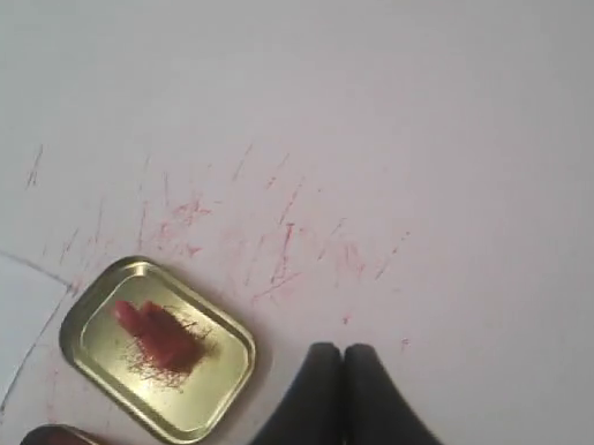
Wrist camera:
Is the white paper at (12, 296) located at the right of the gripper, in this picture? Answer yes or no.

No

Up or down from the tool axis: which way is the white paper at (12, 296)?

Down

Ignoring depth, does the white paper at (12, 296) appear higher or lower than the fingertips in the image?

Higher

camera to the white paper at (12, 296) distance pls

40.5 centimeters

